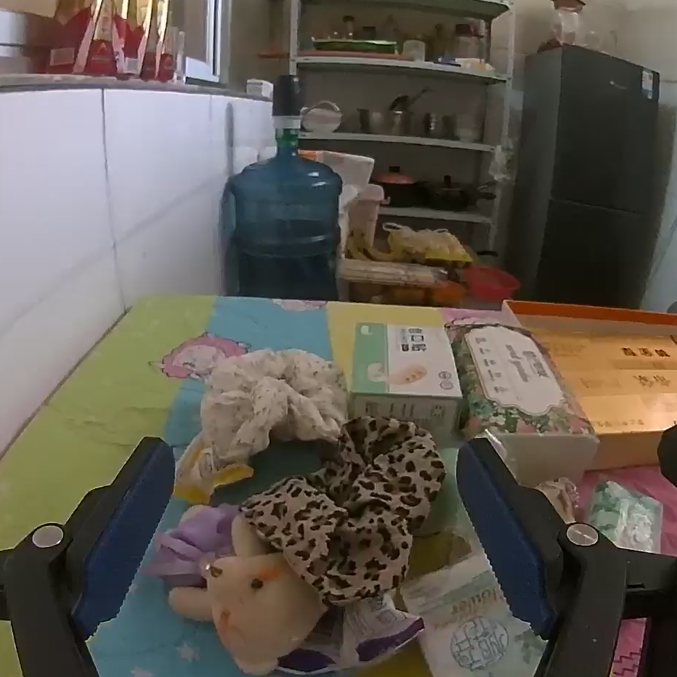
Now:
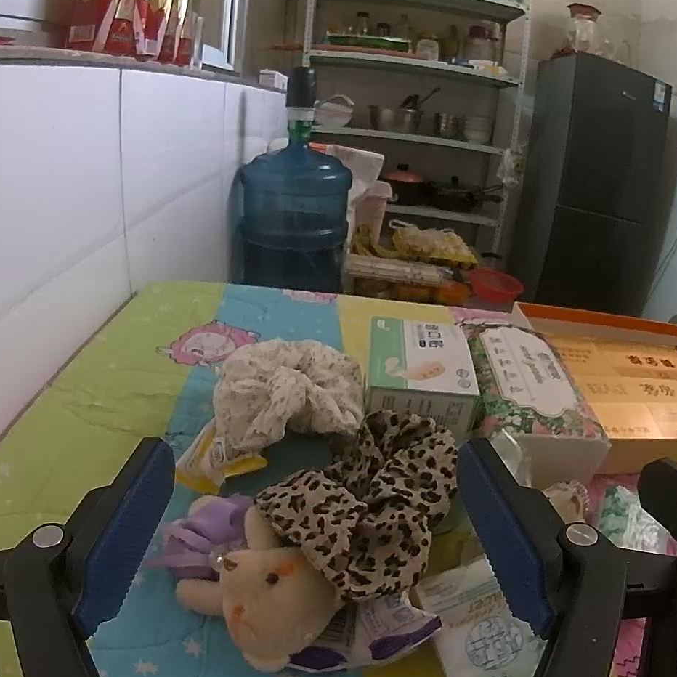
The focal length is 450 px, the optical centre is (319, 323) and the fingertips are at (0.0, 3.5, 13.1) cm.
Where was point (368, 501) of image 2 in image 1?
[348, 506]
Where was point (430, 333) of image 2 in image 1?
[413, 337]
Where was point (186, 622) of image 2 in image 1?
[179, 628]
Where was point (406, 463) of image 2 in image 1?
[385, 468]
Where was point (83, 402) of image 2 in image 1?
[79, 419]
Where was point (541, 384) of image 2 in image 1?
[527, 382]
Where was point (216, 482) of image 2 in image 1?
[206, 492]
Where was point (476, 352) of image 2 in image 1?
[461, 353]
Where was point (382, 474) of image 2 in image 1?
[362, 480]
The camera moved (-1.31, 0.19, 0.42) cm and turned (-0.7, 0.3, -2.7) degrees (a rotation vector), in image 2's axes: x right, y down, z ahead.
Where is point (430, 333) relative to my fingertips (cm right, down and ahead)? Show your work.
Match in image 1: (413, 337)
Lens distortion: small
Without the rotation = (413, 337) rotated by (0.7, -0.3, 2.7) degrees = (410, 336)
Parallax in x = 410 - 430 = -20 px
Pixels from centre = 410 - 319 = 91 px
Depth = (focal length * move right - pixels from centre * move ahead) / parallax = (450 * (-1.31) - 91 * 0.42) / (-20) = (-589.5 - 38.22) / (-20) = -627.72 / (-20) = 31.4 cm
Right of the camera ≈ 7.9 cm
Down from the camera ≈ 0.8 cm
From the fingertips = (right, down, depth) - fingertips = (7.9, 0.8, 31.4) - (0.0, 3.5, 13.1) = (7.9, -2.7, 18.3) cm
Between the fingers? no
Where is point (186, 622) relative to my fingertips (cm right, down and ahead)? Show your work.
Match in image 1: (179, 628)
Lens distortion: too large to triangulate
Estimated depth ≈ 17.3 cm
Right of the camera ≈ -6.4 cm
Down from the camera ≈ 14.3 cm
From the fingertips = (right, down, depth) - fingertips = (-6.4, 14.3, 17.3) - (0.0, 3.5, 13.1) = (-6.4, 10.8, 4.2) cm
Between the fingers? no
